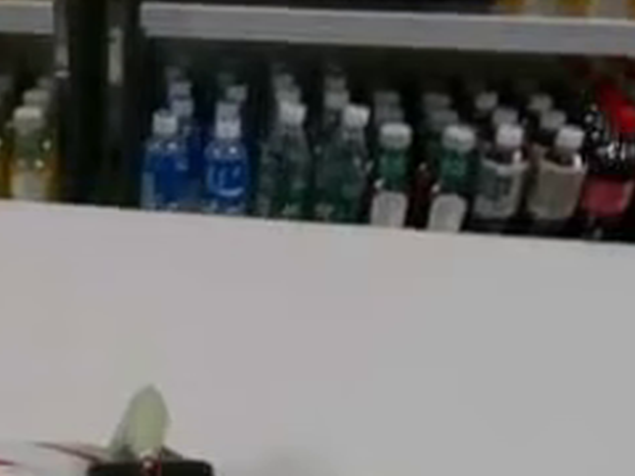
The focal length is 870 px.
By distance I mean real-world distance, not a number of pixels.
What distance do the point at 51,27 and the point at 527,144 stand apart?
642mm

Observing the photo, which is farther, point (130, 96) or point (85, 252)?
point (130, 96)

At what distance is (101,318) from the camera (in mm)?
328

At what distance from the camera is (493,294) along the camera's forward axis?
38.3 cm

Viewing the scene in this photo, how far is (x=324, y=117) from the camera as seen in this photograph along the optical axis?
3.900 ft

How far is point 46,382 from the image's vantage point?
11.39 inches

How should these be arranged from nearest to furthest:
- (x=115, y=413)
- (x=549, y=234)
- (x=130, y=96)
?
(x=115, y=413), (x=130, y=96), (x=549, y=234)

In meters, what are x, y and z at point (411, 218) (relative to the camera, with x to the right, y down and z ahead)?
(0.120, -0.026, 1.244)

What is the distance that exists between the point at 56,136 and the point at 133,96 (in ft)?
0.484

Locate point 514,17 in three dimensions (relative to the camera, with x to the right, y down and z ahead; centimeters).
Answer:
(22.3, -26.0, 111.1)

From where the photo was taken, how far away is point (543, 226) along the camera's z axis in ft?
4.074

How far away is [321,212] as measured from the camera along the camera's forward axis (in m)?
1.204

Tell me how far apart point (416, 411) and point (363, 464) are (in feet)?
0.120

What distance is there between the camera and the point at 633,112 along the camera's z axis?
120.7cm

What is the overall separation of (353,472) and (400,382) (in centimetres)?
5.3

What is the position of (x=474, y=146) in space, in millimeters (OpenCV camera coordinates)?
(195, -117, 1205)

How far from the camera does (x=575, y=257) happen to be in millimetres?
423

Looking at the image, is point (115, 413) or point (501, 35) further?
point (501, 35)

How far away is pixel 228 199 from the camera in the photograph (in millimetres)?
1172

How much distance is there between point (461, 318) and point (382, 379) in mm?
58

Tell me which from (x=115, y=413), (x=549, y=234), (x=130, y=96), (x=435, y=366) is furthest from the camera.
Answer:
(x=549, y=234)

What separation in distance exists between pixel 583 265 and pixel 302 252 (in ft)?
0.409
